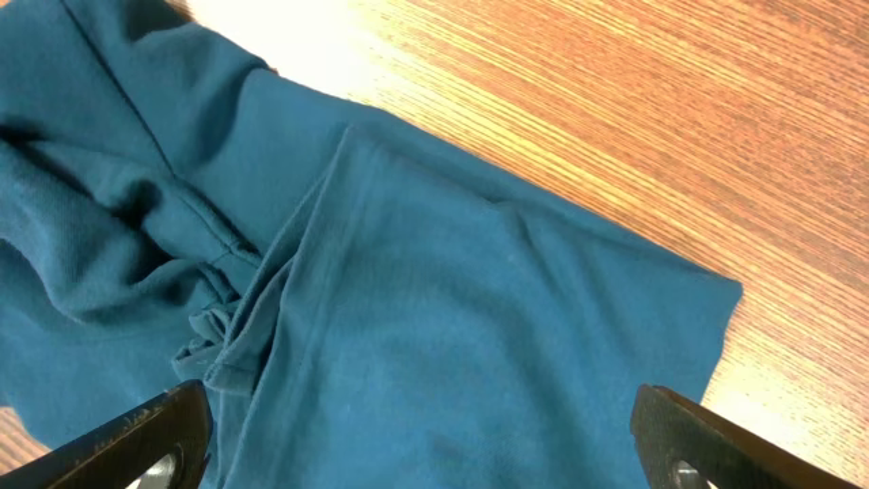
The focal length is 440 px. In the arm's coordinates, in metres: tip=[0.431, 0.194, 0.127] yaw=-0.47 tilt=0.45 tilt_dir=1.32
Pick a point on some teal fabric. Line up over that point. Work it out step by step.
Teal fabric: at (264, 246)
Going straight down, the gripper lands at: (457, 317)
Gap right in the image ≈ -0.099 m
Gap up in the image ≈ 0.035 m
Image right, in the arm's axes = (cos(yaw), sin(yaw)) = (cos(-0.47), sin(-0.47)) = (0.892, -0.453)
Image up, in the arm's axes = (-sin(yaw), cos(yaw)) = (0.453, 0.892)
Move = gap right * image right + gap up * image up = -0.099 * (0.892, -0.453) + 0.035 * (0.453, 0.892) = (-0.072, 0.076) m
Goal = tip + move = (0.431, 0.194) + (-0.072, 0.076) = (0.359, 0.270) m
Length of the move = sqrt((-0.072)^2 + 0.076^2) = 0.105 m
Lined up to begin with (within 0.02 m)? 0.105 >= 0.02, so no
